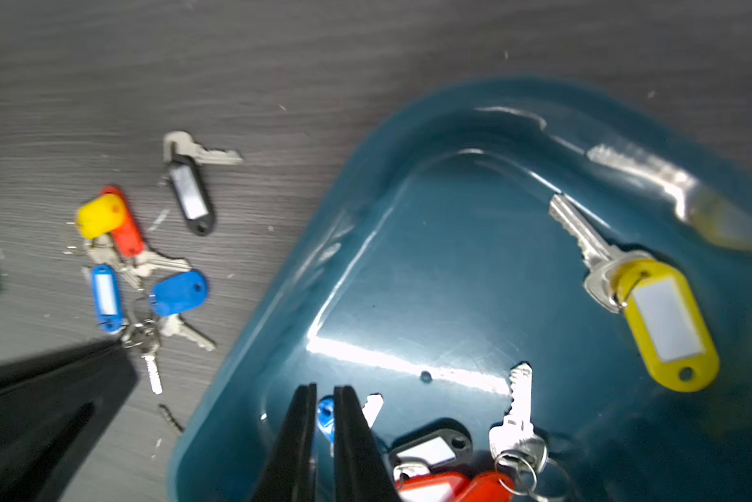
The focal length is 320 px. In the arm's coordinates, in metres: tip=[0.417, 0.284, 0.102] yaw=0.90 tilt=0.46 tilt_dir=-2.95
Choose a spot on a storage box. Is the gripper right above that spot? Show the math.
Storage box: pixel (435, 276)
Going straight down, the gripper lands at: (391, 294)
Offset right in the image ~ 0.021 m
Offset up in the image ~ 0.012 m
Image right, in the arm's axes = (cos(yaw), sin(yaw)) = (cos(0.90), sin(0.90)) = (0.622, 0.783)
Image up, in the arm's axes = (-sin(yaw), cos(yaw)) = (-0.783, 0.622)
Move = offset right * image right + offset up * image up = 0.021 * (0.622, 0.783) + 0.012 * (-0.783, 0.622) = (0.004, 0.024) m
Goal = tip + move = (0.417, 0.284) + (0.004, 0.024) = (0.421, 0.308) m
Length of the move = sqrt(0.004**2 + 0.024**2) = 0.024 m
Lined up (within 0.02 m)? 0.024 >= 0.02, so no
